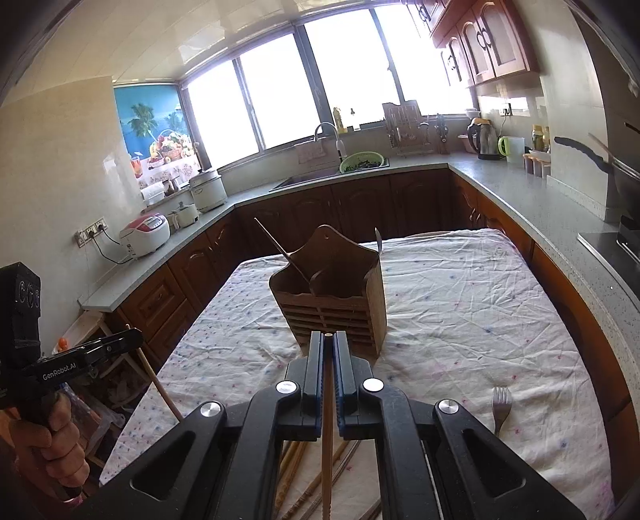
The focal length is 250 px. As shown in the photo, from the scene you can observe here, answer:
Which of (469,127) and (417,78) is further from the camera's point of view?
(417,78)

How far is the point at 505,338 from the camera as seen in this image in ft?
0.962

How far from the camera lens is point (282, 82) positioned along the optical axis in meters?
1.679

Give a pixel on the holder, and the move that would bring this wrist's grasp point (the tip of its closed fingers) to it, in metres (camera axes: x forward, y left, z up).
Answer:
(331, 296), offset (0.187, -0.007, 0.009)

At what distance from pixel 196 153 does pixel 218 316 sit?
2323 mm

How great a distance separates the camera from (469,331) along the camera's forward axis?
0.330m

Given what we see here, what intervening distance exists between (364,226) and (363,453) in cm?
138.9

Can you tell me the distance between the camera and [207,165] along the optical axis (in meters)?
2.196

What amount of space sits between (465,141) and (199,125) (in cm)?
247.9

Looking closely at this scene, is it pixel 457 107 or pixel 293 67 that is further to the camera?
pixel 293 67

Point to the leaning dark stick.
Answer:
(283, 251)

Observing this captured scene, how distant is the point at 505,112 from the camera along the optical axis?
1.033 m

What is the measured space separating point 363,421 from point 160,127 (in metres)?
2.551

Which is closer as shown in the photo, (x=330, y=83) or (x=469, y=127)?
(x=469, y=127)

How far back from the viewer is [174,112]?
169.5 cm

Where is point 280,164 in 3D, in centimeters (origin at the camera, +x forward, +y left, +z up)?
(194.0, 38.3, 94.7)

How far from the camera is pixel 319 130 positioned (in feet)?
5.981

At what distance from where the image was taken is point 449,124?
1.356 m

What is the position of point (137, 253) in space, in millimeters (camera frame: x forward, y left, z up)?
(1141, 1111, 124)
